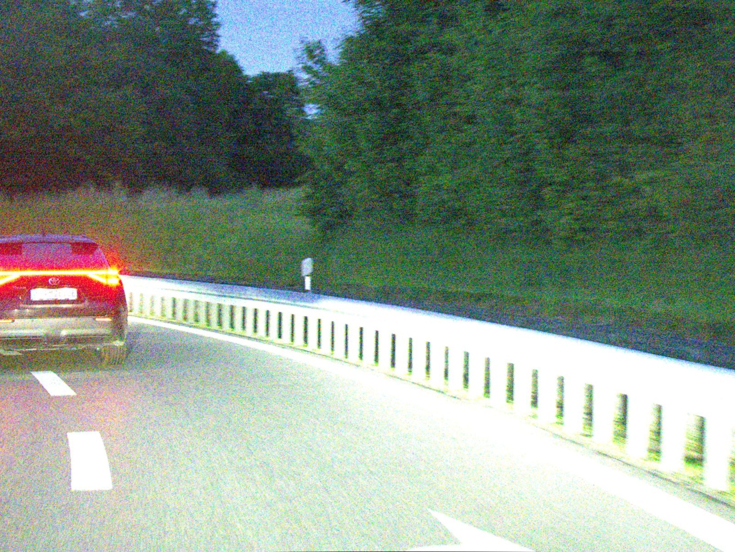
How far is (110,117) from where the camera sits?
60738 mm

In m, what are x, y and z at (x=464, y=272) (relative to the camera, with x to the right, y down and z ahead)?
(1.24, -0.05, 20.14)

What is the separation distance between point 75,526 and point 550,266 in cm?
1090

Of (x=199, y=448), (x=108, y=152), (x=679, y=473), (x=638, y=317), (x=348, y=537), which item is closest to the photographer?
(x=348, y=537)

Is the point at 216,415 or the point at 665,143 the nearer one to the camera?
the point at 216,415

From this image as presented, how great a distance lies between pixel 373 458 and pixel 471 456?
27.1 inches

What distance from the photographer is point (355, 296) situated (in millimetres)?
22684

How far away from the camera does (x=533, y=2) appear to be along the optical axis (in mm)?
23281

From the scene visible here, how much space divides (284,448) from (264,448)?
0.16m

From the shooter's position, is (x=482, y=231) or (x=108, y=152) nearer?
(x=482, y=231)

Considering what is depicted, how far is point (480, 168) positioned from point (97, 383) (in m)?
8.60

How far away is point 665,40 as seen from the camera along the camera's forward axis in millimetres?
18074

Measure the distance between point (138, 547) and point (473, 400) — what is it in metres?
7.02

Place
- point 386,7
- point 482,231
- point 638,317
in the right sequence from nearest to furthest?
point 638,317 < point 482,231 < point 386,7

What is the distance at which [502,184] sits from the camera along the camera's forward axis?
74.8 feet

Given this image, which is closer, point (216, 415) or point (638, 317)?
point (216, 415)

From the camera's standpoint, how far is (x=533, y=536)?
26.9 ft

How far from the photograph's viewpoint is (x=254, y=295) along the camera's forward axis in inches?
954

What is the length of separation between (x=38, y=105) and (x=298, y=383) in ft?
139

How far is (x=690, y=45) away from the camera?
17.6 m

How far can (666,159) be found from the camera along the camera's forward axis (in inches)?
743

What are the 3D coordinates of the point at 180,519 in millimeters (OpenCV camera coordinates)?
(-1044, 1349, 8812)

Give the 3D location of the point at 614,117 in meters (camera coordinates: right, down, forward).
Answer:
(3.09, -1.96, 19.63)
